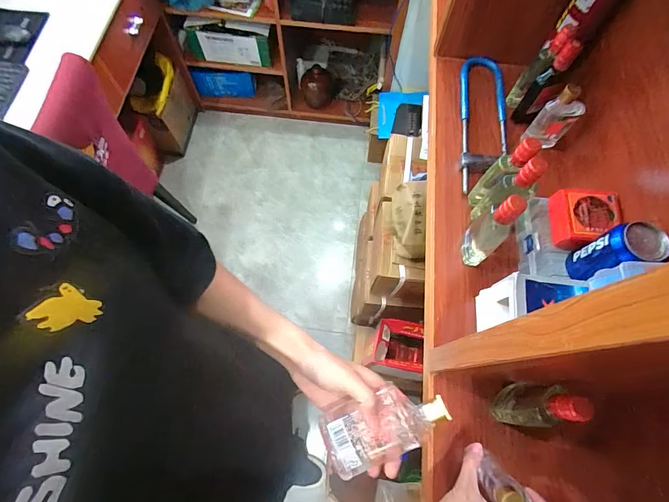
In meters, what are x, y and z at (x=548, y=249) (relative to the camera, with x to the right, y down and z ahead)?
(0.329, -0.002, 0.543)

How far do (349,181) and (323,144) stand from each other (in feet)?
0.891

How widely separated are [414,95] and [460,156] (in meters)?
1.143

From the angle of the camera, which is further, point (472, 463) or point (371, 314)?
point (371, 314)

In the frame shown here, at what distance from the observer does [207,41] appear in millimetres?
1644

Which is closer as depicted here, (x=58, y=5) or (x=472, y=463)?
(x=472, y=463)

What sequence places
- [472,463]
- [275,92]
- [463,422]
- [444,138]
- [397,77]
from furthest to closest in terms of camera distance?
1. [275,92]
2. [397,77]
3. [444,138]
4. [463,422]
5. [472,463]

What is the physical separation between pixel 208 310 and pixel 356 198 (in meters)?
1.490

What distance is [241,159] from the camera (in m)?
1.932

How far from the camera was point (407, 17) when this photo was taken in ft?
4.691

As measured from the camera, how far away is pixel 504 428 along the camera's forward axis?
502mm

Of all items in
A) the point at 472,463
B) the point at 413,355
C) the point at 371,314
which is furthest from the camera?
the point at 371,314

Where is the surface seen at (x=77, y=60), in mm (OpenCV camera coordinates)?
(-644, -477, 885)

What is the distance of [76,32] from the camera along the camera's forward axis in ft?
4.905

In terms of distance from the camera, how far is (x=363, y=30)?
1.515 metres

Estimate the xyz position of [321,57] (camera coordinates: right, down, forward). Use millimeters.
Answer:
(-82, -1213, 2224)

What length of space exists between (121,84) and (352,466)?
1.432 m

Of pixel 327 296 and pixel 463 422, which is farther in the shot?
pixel 327 296

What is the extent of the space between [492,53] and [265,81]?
4.366 ft

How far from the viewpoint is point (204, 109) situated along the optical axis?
6.780ft

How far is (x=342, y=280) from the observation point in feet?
5.591

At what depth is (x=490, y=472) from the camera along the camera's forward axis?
1.350 feet

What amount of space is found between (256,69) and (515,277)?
170.8 cm
